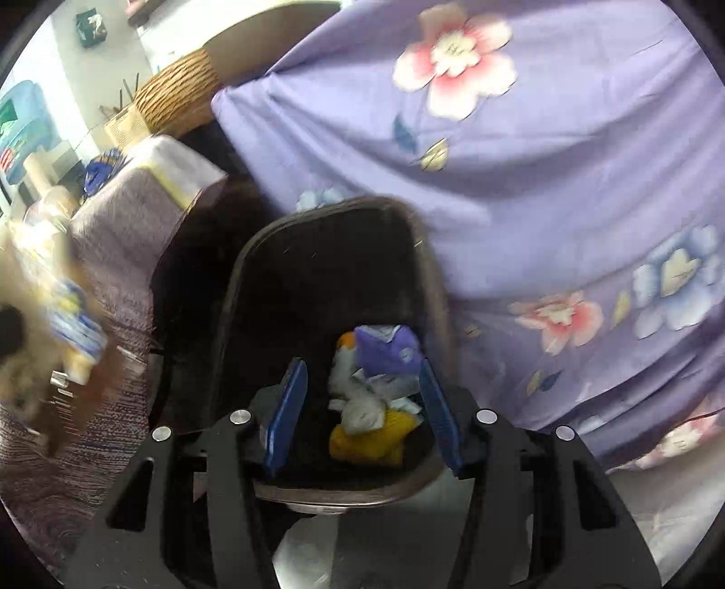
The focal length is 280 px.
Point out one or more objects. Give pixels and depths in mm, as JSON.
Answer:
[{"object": "yellow wrapper", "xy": [372, 440], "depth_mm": 366}, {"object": "purple wrapper", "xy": [390, 351], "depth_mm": 427}, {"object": "open bin", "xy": [254, 254], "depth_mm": 314}]

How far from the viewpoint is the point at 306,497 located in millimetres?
141

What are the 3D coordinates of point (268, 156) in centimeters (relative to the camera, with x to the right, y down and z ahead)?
(-17.7, -25.6, 45.6)

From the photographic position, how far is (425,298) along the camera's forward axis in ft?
0.71

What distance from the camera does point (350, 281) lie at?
1.324 feet

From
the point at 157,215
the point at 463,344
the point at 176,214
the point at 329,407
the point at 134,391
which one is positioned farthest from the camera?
the point at 463,344

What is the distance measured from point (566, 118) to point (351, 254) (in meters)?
0.30

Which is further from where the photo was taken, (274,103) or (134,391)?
(274,103)

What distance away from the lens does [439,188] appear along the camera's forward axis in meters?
0.34

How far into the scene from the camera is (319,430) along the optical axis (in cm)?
40.2

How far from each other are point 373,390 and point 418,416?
0.07m

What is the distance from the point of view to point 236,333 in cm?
26.1

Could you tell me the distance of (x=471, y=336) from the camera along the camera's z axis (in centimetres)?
48.6

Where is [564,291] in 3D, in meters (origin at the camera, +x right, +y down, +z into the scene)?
(0.243, -0.002, 0.274)

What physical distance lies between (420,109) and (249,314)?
31.3cm

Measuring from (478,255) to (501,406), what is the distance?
280mm

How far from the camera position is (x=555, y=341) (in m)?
0.36

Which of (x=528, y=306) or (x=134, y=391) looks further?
(x=528, y=306)
